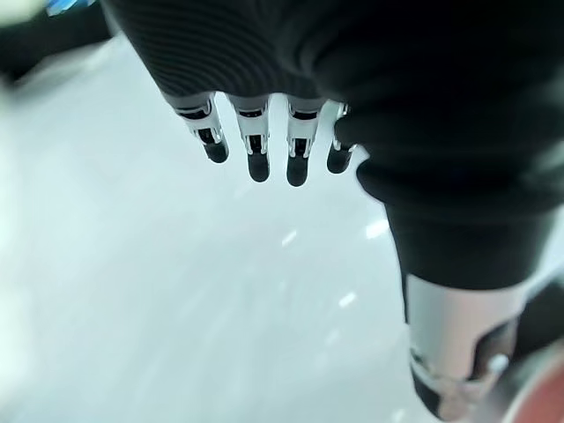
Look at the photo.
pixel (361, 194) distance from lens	29 cm.
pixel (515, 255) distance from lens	5 cm.
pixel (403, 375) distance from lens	18 cm.
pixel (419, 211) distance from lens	5 cm.
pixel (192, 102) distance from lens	10 cm.
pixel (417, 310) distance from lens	7 cm.
